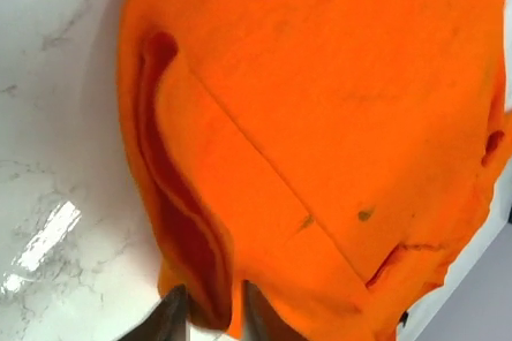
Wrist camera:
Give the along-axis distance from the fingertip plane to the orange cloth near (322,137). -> 13.3 cm along the approach axis.
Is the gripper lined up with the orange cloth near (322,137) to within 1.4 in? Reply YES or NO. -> NO
